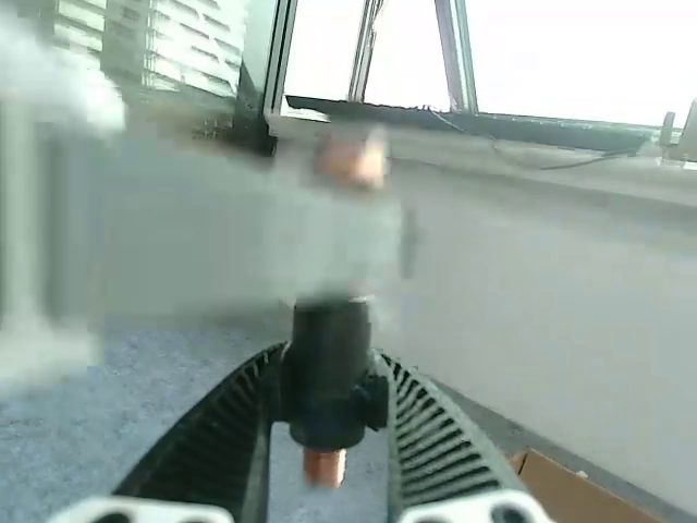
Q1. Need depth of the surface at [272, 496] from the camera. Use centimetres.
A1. 33.2 centimetres

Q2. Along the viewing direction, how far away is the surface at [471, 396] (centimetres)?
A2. 54.0 centimetres

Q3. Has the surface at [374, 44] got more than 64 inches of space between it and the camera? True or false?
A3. False

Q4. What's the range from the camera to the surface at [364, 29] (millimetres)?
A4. 683 millimetres

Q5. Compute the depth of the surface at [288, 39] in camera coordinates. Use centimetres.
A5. 73.7 centimetres

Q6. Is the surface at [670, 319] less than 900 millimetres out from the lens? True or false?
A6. True

